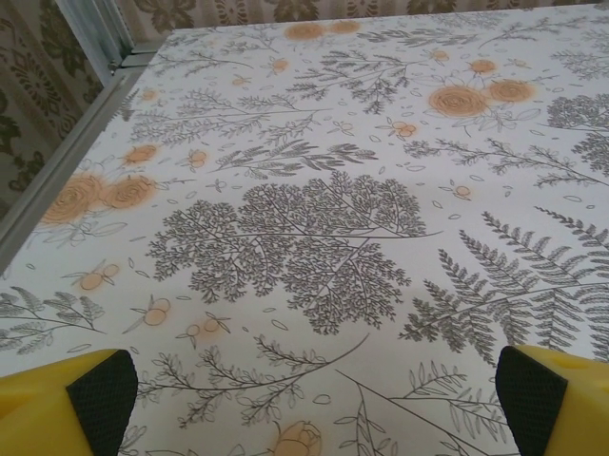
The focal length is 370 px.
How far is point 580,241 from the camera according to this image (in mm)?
189

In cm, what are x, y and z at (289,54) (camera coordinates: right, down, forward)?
(-1.7, -16.3, 34.5)

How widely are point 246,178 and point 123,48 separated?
0.992 ft

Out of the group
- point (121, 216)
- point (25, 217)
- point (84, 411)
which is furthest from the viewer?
point (25, 217)

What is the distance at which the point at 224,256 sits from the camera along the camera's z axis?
20.6 centimetres

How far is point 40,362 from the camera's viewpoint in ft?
0.579

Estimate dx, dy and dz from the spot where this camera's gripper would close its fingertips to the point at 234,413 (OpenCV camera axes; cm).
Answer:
(-3.2, 4.3, 6.0)

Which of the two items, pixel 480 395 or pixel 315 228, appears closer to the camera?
pixel 480 395

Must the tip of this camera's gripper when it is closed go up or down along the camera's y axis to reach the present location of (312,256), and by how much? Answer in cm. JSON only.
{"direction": "up", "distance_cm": 1.9}

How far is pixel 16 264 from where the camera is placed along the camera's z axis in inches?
8.53

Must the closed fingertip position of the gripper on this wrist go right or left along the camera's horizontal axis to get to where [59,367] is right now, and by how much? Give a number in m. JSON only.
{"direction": "left", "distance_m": 0.056}

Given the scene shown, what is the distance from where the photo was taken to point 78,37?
15.42 inches

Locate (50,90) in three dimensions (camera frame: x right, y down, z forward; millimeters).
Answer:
(-250, -135, 357)

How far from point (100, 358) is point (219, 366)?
0.091 m

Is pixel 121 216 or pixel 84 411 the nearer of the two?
pixel 84 411

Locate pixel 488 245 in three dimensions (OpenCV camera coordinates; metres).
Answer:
(0.095, 0.009, 0.193)

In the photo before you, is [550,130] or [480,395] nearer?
[480,395]

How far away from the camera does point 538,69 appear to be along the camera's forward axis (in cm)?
29.0

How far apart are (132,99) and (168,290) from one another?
21.1 cm

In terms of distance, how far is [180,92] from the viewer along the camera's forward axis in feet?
1.059

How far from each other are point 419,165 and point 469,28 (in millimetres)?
197

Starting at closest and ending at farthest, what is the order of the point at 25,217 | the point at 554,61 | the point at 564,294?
1. the point at 564,294
2. the point at 25,217
3. the point at 554,61

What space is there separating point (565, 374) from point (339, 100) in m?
0.257

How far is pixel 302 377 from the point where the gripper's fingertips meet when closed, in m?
0.074

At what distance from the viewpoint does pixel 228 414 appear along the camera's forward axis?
154 mm

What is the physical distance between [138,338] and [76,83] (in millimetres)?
339

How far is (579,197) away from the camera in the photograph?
8.16 inches
